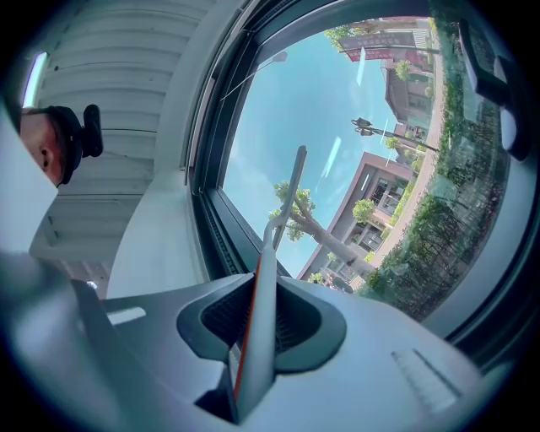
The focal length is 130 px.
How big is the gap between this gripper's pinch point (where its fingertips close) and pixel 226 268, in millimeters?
188

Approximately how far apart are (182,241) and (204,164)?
13.67 inches

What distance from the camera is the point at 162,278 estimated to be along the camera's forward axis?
0.223 meters

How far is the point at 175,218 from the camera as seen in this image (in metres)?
0.421

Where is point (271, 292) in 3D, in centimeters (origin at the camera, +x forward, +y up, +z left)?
(8.5, -5.8, -0.3)

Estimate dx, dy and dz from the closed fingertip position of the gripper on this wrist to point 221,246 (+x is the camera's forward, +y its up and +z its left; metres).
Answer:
(0.200, -0.030, 0.109)

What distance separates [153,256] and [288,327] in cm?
36.4

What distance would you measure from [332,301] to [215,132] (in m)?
0.610

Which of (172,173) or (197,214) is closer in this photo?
(197,214)

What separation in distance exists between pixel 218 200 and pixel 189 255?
0.862ft

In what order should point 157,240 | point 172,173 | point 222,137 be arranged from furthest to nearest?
1. point 172,173
2. point 222,137
3. point 157,240

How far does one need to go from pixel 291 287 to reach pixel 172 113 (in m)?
1.495

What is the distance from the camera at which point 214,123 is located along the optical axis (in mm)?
438

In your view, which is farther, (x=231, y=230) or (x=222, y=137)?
(x=222, y=137)

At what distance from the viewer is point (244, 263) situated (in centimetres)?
26.2

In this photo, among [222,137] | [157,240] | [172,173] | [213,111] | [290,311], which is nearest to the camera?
[290,311]

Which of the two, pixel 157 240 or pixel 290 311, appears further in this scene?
pixel 157 240

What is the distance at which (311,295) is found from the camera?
0.067 m

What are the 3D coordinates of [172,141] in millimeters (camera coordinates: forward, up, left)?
(917, 668, 870)

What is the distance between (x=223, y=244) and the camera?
1.020 ft

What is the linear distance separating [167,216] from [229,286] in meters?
0.493

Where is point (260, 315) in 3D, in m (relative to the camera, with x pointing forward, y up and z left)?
(0.069, -0.066, 0.005)

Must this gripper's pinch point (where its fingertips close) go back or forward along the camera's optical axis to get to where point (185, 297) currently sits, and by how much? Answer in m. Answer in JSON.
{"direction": "back", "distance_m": 0.051}

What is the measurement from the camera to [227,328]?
66 millimetres

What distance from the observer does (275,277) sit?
9.6 cm

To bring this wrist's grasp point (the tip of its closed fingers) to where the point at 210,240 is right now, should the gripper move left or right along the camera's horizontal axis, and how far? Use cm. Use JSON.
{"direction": "left", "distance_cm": 16.1}

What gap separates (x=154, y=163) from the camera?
1.010 meters
